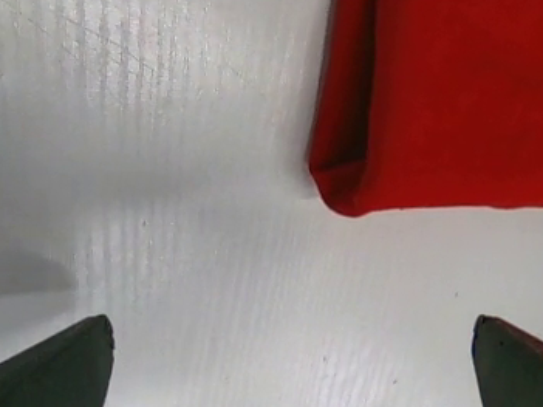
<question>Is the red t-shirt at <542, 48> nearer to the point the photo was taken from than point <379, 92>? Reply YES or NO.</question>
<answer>NO</answer>
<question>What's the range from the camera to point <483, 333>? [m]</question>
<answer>0.14 metres</answer>
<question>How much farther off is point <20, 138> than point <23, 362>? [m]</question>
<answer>0.03 metres</answer>
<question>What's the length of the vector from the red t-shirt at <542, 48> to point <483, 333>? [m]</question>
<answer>0.12 metres</answer>
